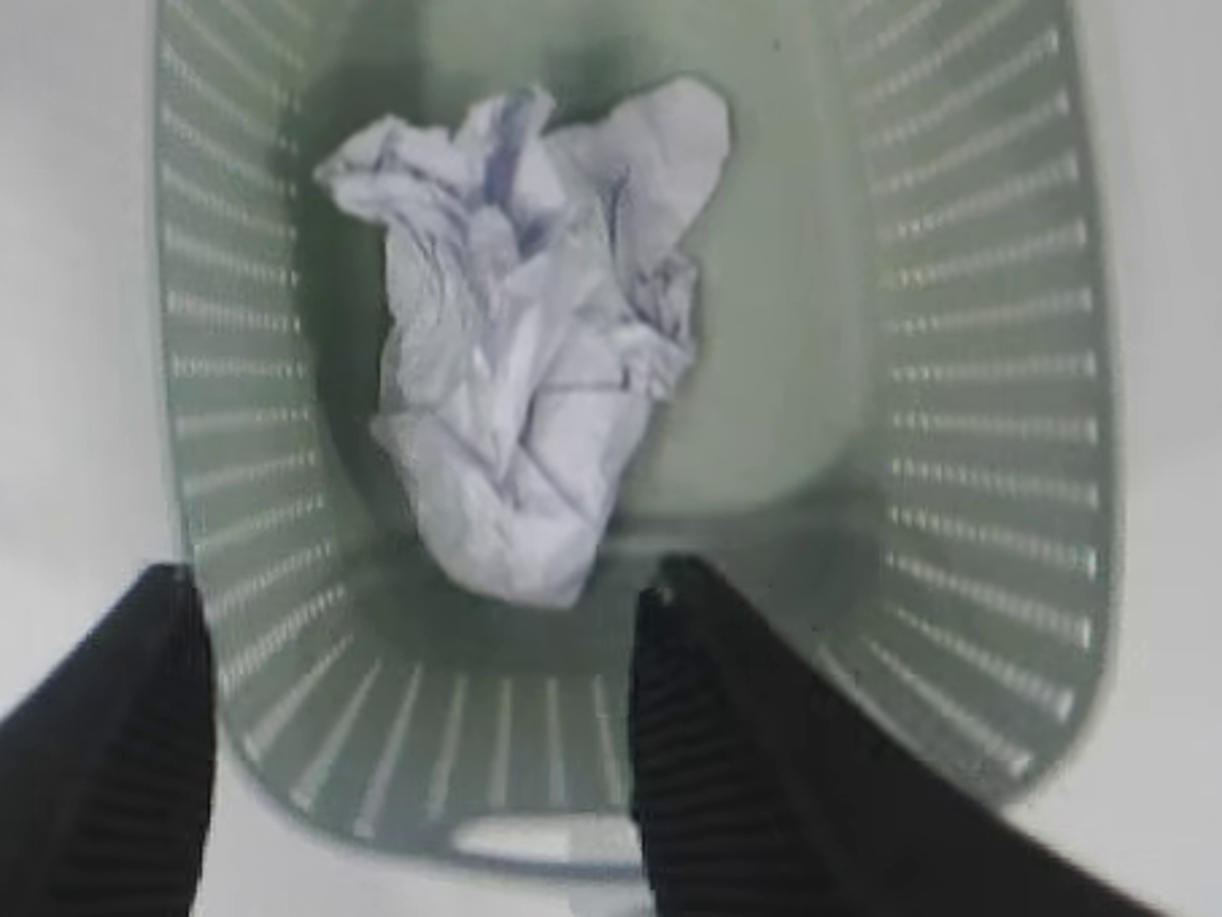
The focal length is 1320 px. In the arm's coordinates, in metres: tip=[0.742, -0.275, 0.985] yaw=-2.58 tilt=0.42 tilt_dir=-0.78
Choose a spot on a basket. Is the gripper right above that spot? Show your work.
Basket: pixel (236, 400)
Going straight down, the gripper lands at: (475, 436)
Gap right in the picture ≈ -0.047 m
Gap up in the picture ≈ 0.008 m
Picture right, in the arm's axes = (cos(yaw), sin(yaw)) = (cos(-2.58), sin(-2.58)) = (-0.846, -0.533)
Picture up, in the arm's axes = (-sin(yaw), cos(yaw)) = (0.533, -0.846)
Move = gap right * picture right + gap up * picture up = -0.047 * (-0.846, -0.533) + 0.008 * (0.533, -0.846) = (0.044, 0.018) m
New position = tip + move = (0.742, -0.275) + (0.044, 0.018) = (0.786, -0.257) m
Distance to move = sqrt(0.044^2 + 0.018^2) = 0.048 m
Lined up (within 0.02 m)? 0.048 >= 0.02, so no
